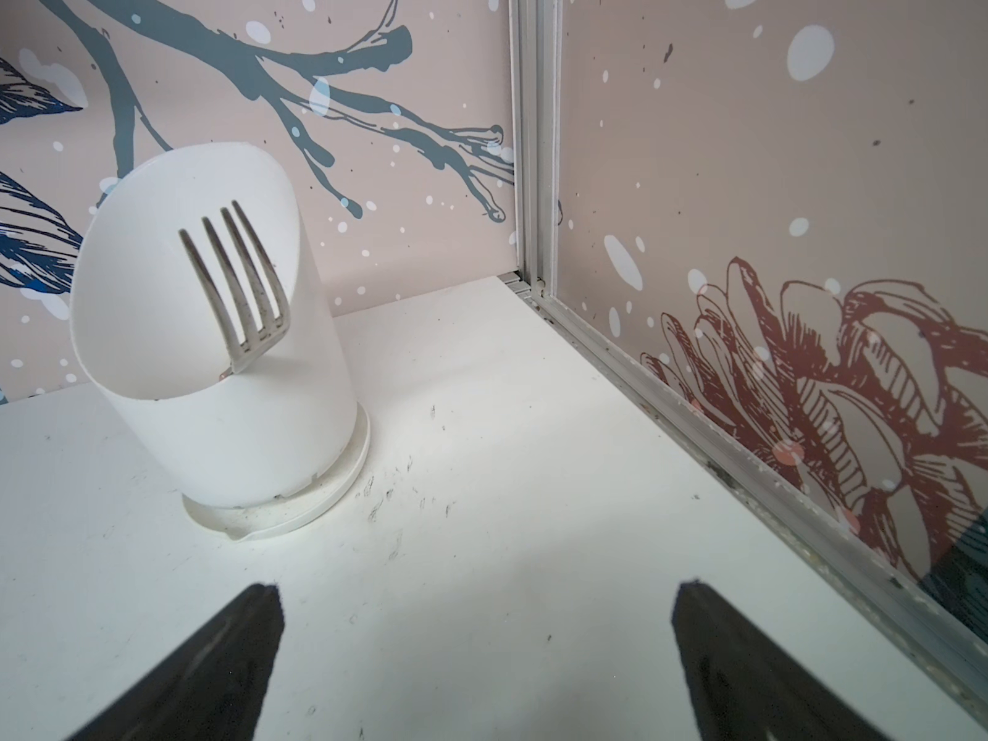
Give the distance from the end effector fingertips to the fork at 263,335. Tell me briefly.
Around 4.6 inches to the fork at 263,335.

